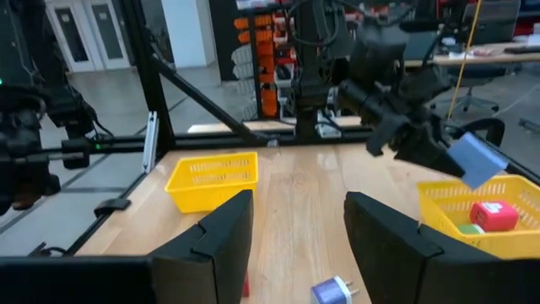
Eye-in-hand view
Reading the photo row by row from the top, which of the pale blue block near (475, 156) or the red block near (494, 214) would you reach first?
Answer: the pale blue block
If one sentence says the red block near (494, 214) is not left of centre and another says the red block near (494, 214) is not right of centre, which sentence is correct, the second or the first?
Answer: the first
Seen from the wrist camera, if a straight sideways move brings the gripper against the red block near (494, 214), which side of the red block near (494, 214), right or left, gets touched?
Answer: left
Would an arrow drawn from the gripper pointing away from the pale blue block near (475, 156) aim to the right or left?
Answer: left
